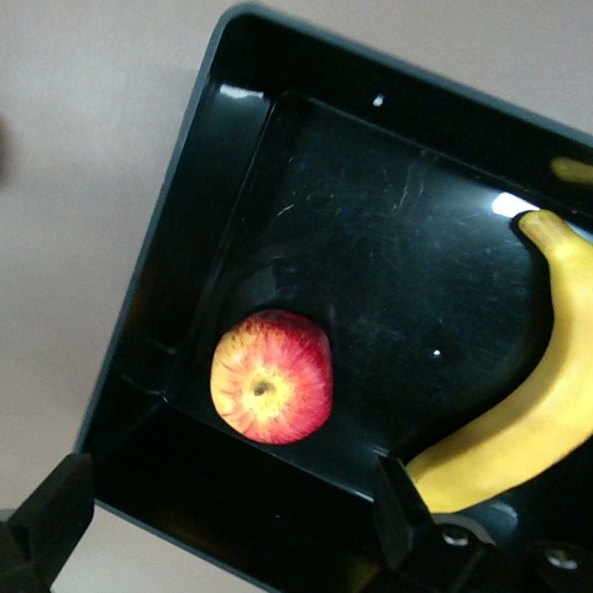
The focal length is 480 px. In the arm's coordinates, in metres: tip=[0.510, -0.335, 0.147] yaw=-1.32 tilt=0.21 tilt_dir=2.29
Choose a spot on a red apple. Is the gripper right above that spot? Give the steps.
Red apple: pixel (272, 393)
Where the gripper would land: (274, 392)
Error right in the picture ≈ -0.001 m
Error up in the picture ≈ -0.001 m
Picture right, in the arm's axes = (cos(yaw), sin(yaw)) = (cos(-1.32), sin(-1.32)) = (0.248, -0.969)
Picture up, in the arm's axes = (-sin(yaw), cos(yaw)) = (0.969, 0.248)
Move = error right × picture right + error up × picture up = -0.001 × (0.248, -0.969) + (-0.001) × (0.969, 0.248) = (-0.001, 0.001) m
Goal = tip + move = (0.510, -0.335) + (-0.001, 0.001) = (0.509, -0.334) m
Length of the move = √((-0.001)² + 0.001²) = 0.001 m
Lined up (within 0.02 m)? 0.001 < 0.02, so yes
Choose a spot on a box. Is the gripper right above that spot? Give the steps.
Box: pixel (162, 247)
Where the gripper would land: (274, 392)
Error right in the picture ≈ -0.047 m
Error up in the picture ≈ 0.076 m
Picture right, in the arm's axes = (cos(yaw), sin(yaw)) = (cos(-1.32), sin(-1.32)) = (0.248, -0.969)
Picture up, in the arm's axes = (-sin(yaw), cos(yaw)) = (0.969, 0.248)
Move = error right × picture right + error up × picture up = -0.047 × (0.248, -0.969) + 0.076 × (0.969, 0.248) = (0.062, 0.064) m
Goal = tip + move = (0.510, -0.335) + (0.062, 0.064) = (0.572, -0.271) m
Length of the move = √(0.062² + 0.064²) = 0.089 m
Lined up (within 0.02 m)? 0.089 ≥ 0.02, so no
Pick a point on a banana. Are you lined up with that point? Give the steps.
Banana: pixel (568, 395)
Where the gripper would land: (274, 392)
Error right in the picture ≈ 0.150 m
Error up in the picture ≈ -0.004 m
Picture right, in the arm's axes = (cos(yaw), sin(yaw)) = (cos(-1.32), sin(-1.32)) = (0.248, -0.969)
Picture up, in the arm's axes = (-sin(yaw), cos(yaw)) = (0.969, 0.248)
Move = error right × picture right + error up × picture up = 0.150 × (0.248, -0.969) + (-0.004) × (0.969, 0.248) = (0.033, -0.146) m
Goal = tip + move = (0.510, -0.335) + (0.033, -0.146) = (0.543, -0.481) m
Length of the move = √(0.033² + (-0.146)²) = 0.150 m
Lined up (within 0.02 m)? 0.150 ≥ 0.02, so no
